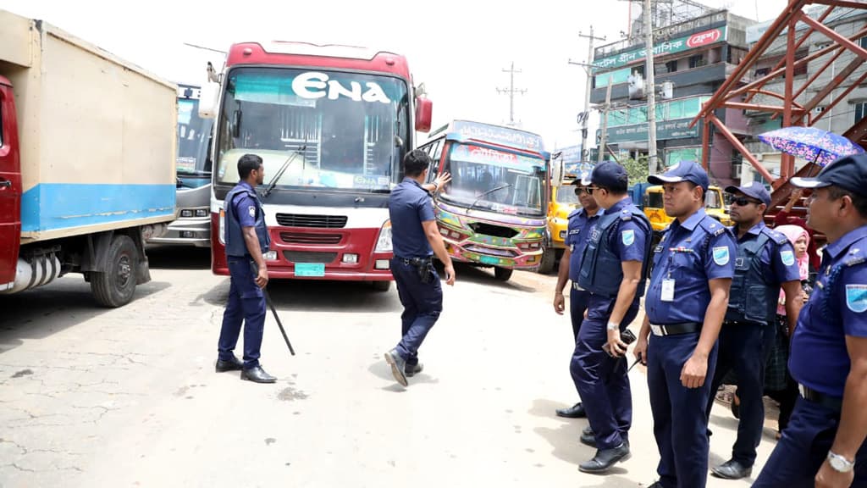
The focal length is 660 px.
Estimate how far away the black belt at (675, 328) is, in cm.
297.1
